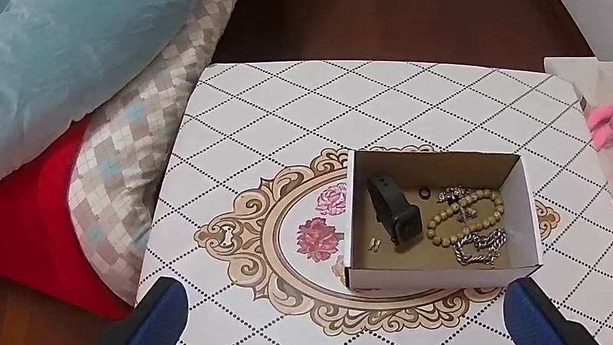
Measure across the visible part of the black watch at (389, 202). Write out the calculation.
Real span ~ 8.2 cm
Edges: (370, 175), (417, 242)
Span in the image = sqrt((417 - 370)**2 + (242 - 175)**2) = 82 px
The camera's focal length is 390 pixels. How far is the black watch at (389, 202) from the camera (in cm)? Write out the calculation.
Depth = focal length * real span / span in the image = 390 * 8.2 / 82 = 39.0 cm
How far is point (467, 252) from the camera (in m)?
0.382
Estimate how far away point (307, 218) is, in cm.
41.0
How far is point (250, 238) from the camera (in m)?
0.399
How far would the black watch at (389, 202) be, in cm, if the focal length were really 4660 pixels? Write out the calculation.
Depth = focal length * real span / span in the image = 4660 * 8.2 / 82 = 466.0 cm
